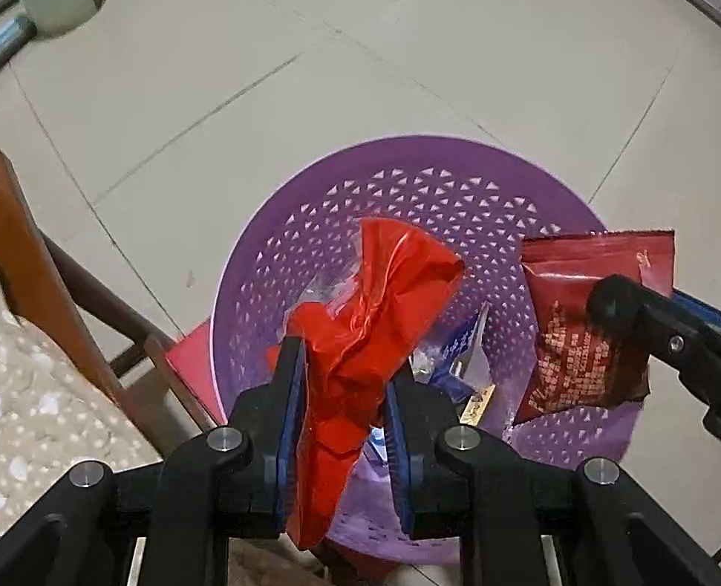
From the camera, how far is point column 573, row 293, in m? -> 0.150 m.
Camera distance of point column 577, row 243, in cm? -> 15.2 cm.
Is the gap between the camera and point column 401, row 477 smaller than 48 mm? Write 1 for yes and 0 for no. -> 0
